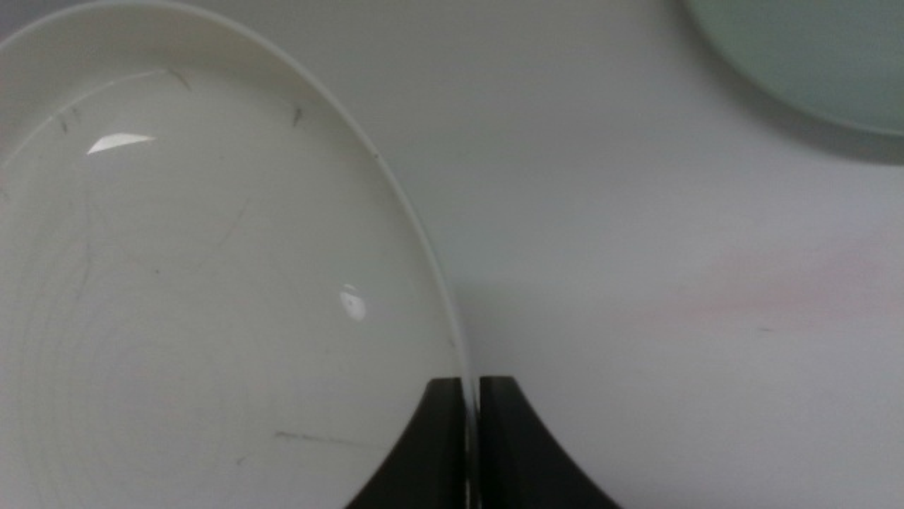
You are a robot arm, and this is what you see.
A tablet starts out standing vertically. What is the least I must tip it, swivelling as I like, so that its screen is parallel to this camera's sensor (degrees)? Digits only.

67

